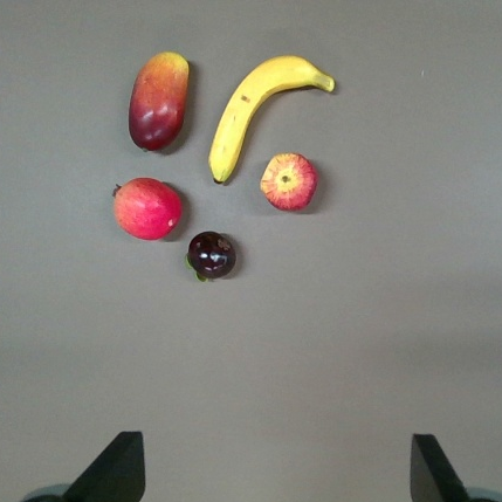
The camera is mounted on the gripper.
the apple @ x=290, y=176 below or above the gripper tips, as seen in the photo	Above.
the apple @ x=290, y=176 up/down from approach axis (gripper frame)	Up by 0.158 m.
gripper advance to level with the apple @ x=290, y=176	0.381 m.
